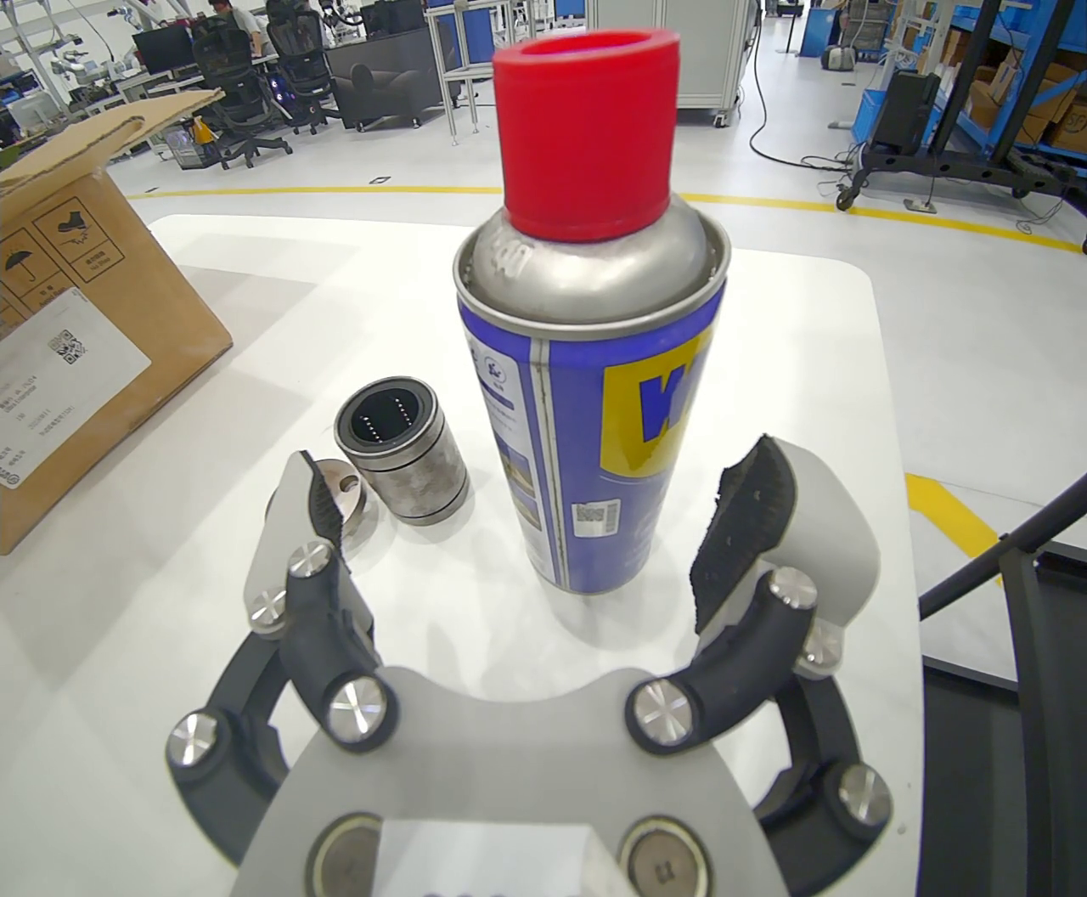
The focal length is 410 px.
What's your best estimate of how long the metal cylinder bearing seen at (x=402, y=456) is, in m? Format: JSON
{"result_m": 0.082}

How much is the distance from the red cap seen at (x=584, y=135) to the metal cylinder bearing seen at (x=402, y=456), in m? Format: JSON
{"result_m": 0.147}

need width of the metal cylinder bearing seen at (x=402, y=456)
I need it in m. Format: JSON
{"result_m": 0.047}

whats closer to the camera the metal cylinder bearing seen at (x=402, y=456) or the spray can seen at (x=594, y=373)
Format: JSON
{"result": "spray can"}

